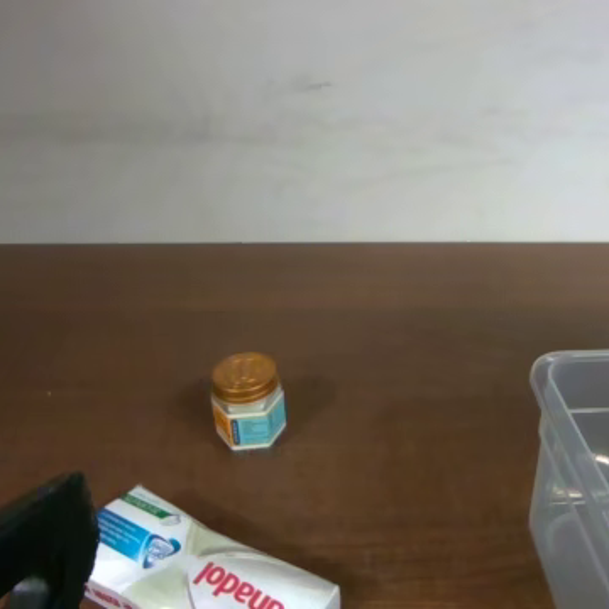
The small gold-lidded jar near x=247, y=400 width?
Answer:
about 4.3 cm
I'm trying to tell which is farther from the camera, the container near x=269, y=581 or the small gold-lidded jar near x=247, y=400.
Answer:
the small gold-lidded jar
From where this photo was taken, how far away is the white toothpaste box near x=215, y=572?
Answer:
about 23.6 cm
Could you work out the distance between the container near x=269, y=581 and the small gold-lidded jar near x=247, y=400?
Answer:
about 11.2 cm
